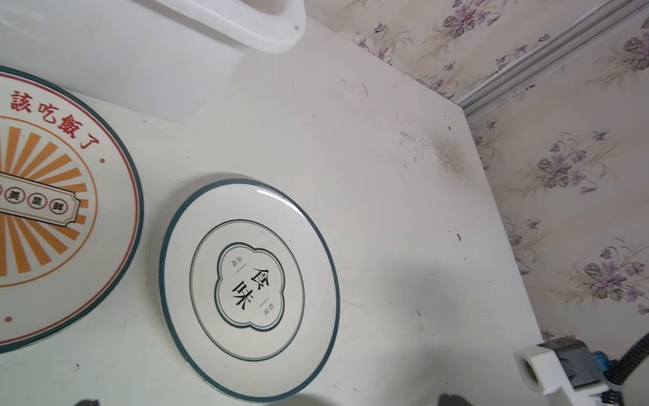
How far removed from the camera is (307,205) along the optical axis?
0.39 metres

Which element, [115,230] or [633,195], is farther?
[633,195]

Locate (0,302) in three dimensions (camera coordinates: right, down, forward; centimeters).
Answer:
(-19.0, 5.4, 17.2)

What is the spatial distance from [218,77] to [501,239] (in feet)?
2.06

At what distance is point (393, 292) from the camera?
0.43 m

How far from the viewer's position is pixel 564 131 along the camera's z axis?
781 millimetres

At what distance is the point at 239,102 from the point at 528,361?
35.3 centimetres

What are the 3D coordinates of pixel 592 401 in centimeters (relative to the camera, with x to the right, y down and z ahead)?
(21.0, 14.9, 30.4)

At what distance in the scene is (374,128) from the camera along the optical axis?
0.56 m

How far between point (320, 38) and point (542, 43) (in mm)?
514

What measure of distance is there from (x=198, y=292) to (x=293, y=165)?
0.19m

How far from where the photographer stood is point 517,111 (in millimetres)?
849

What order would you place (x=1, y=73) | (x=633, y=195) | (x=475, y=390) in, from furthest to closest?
(x=633, y=195)
(x=475, y=390)
(x=1, y=73)

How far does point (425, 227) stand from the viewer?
0.54 m

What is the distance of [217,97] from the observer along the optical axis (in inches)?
14.09

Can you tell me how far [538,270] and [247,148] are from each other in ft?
2.23

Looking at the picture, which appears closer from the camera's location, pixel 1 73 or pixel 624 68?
pixel 1 73

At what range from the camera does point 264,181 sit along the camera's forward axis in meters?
0.36

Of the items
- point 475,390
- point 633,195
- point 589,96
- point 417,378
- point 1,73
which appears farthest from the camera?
point 589,96

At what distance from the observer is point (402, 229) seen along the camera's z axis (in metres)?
0.50

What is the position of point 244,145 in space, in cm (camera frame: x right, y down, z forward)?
(-8.7, -5.7, 36.0)

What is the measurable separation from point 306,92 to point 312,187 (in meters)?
0.14

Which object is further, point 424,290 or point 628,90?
point 628,90
